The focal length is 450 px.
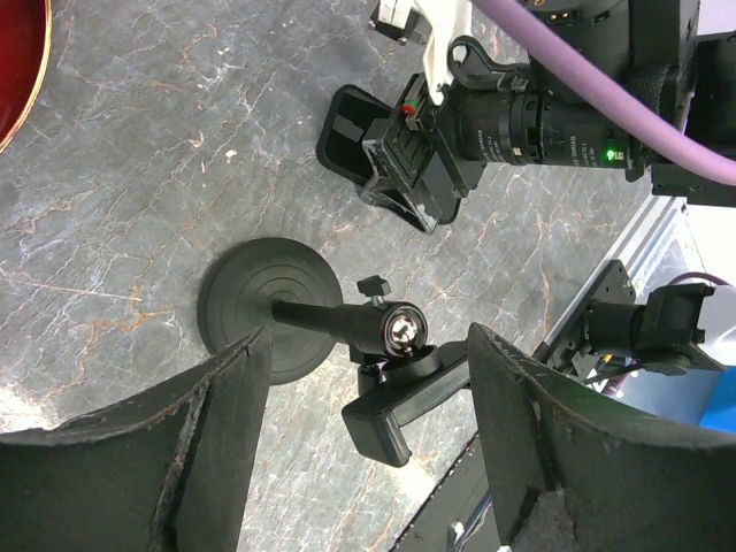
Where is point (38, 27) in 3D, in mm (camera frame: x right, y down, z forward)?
(-192, -143, 256)

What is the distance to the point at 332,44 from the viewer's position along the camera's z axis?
0.380 meters

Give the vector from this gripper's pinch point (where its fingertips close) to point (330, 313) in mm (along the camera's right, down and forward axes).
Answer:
(-22, 1, 98)

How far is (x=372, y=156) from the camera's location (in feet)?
0.934

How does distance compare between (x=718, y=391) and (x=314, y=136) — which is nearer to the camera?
(x=314, y=136)

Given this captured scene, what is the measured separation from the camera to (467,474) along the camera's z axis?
1.484 ft

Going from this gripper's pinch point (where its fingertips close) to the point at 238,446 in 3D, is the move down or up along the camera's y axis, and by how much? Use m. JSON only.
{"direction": "down", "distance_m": 0.023}

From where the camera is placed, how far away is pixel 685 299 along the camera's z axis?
442 millimetres

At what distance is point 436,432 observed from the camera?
0.434m

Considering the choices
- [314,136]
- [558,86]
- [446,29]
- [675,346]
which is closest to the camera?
[558,86]

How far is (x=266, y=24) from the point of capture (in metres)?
0.350

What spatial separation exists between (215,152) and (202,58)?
2.69 inches

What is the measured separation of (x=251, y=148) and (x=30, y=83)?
0.136 meters

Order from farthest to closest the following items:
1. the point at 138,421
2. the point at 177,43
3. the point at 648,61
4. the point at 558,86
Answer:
the point at 177,43, the point at 558,86, the point at 648,61, the point at 138,421

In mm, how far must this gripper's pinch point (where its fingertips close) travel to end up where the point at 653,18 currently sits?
177

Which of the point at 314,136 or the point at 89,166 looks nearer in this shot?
the point at 89,166

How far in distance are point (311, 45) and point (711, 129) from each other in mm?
291

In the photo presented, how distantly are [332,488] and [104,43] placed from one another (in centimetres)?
36.8

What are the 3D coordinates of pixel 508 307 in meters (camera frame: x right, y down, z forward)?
(0.146, 0.033, 0.490)

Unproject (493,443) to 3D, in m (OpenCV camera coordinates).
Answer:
(0.031, 0.043, 0.116)

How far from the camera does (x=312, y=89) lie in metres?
0.370

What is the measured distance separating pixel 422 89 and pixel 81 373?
0.278 meters

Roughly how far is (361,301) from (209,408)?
30.1cm

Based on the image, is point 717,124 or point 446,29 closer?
point 717,124

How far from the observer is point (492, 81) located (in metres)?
0.274

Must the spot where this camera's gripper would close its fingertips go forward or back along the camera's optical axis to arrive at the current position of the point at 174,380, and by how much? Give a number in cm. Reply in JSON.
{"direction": "back", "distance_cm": 5.1}

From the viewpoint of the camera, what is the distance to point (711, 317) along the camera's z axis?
415 mm
